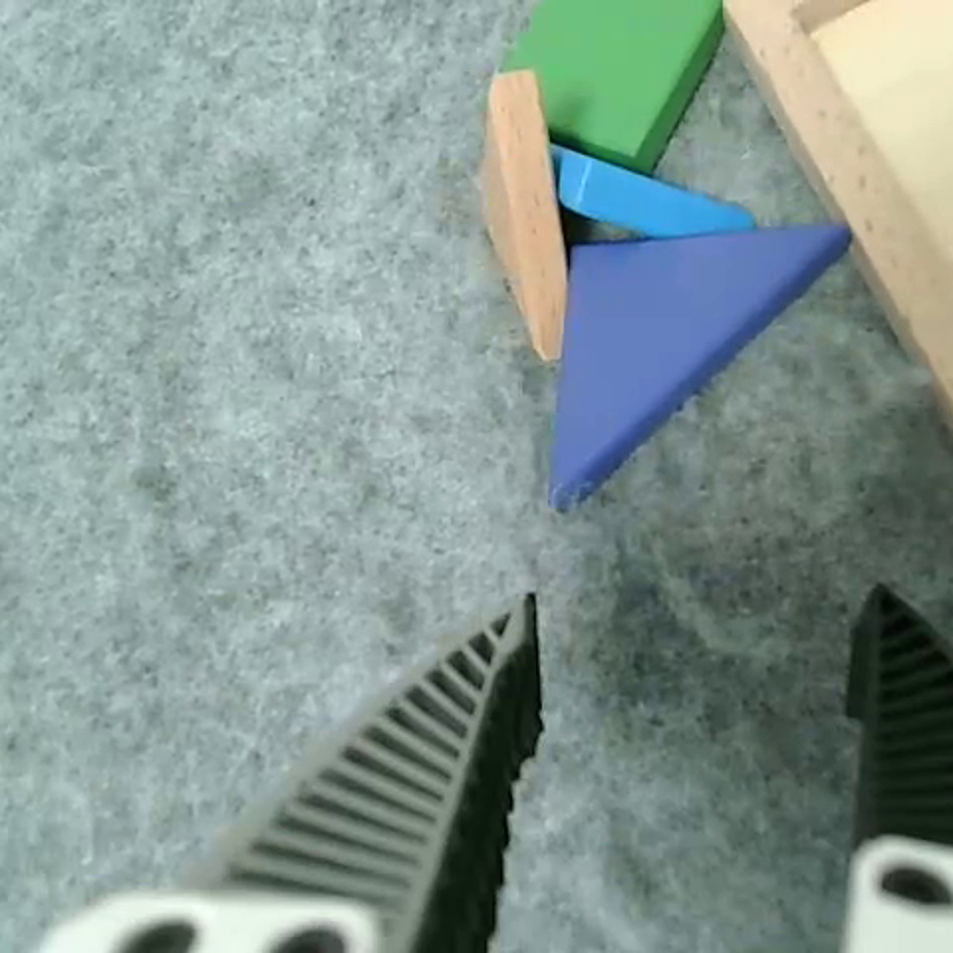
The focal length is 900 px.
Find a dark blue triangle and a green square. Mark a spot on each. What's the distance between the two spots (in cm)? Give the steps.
Dark blue triangle: pixel (668, 328), depth: about 13.7 cm
Green square: pixel (618, 68), depth: about 15.1 cm
Difference in the image plane: about 4.6 cm
Depth difference = 15.1 - 13.7 = 1.4 cm
Distance = sqrt(difference in the image plane^2 + depth difference^2) = sqrt(4.6^2 + 1.4^2) = 4.8 cm
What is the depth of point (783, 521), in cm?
13.3
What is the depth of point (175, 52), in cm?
18.9
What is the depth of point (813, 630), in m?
0.129
